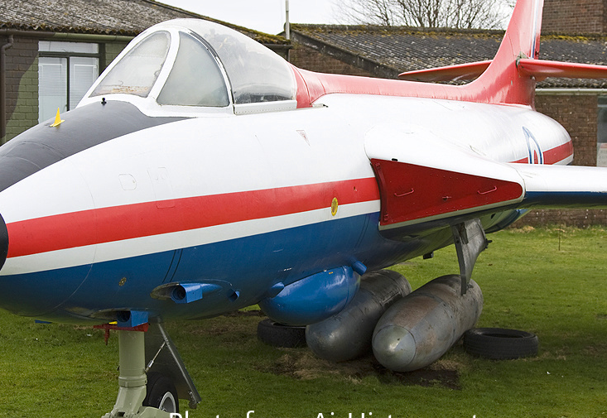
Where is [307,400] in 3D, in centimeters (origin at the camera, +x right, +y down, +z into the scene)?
(4, 173, 809)

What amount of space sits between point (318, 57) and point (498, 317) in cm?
1409

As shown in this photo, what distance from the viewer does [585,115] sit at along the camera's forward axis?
22.4 m

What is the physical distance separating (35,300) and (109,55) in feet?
46.3

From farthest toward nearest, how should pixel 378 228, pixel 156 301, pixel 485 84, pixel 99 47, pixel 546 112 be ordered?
pixel 546 112
pixel 99 47
pixel 485 84
pixel 378 228
pixel 156 301

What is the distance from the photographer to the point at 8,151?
5226mm

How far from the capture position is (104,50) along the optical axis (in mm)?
18365

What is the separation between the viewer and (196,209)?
553 cm

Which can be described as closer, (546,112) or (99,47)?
(99,47)

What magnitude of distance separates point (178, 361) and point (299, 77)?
246cm

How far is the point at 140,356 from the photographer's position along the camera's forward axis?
20.3 feet

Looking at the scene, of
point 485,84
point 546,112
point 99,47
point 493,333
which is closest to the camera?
point 493,333

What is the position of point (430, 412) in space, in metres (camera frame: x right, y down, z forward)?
(1.10, 1.77, 7.73)

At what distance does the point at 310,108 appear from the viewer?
7.26 m

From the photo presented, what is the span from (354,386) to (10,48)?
11.7 m

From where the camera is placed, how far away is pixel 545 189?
7634 millimetres

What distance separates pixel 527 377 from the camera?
29.3 ft

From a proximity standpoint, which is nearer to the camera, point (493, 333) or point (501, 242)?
point (493, 333)

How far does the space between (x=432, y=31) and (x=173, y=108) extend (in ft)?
72.9

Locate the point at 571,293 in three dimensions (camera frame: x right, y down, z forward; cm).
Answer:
(414, 130, 1369)

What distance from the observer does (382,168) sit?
7.22 m

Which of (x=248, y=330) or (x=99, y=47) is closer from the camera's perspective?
(x=248, y=330)

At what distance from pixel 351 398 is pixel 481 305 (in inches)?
92.1
